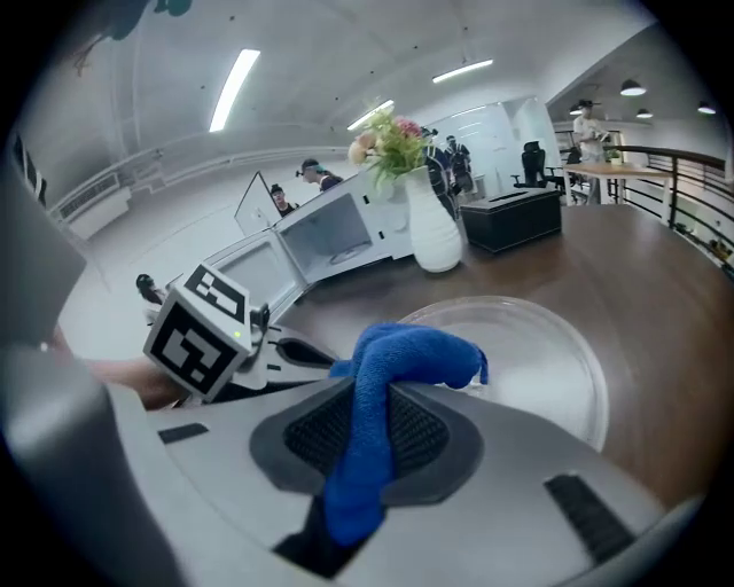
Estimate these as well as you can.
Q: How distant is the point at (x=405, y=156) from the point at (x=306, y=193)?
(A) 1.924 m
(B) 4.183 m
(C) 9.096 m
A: (B)
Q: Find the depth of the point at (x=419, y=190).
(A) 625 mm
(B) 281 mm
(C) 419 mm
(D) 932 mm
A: (B)
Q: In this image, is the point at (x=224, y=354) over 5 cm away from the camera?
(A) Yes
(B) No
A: (A)
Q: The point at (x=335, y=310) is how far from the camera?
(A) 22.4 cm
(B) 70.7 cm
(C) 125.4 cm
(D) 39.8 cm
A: (D)
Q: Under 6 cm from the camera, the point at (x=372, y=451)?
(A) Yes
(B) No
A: (B)
